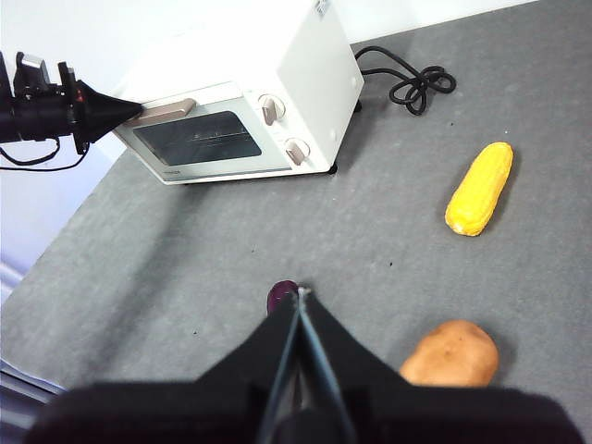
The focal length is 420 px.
Scanning this photo from top to bottom, which do you reach first, the yellow fruit at column 474, row 201 or the brown potato?
(a) the brown potato
(b) the yellow fruit
b
To push the brown potato off the farther of the photo's left and right edges, which side of it do I poke, left or right?
(a) left
(b) right
b
If you ran np.fliplr on the photo, which side would the yellow fruit at column 474, row 201 appear on, right or left?
(a) left
(b) right
a
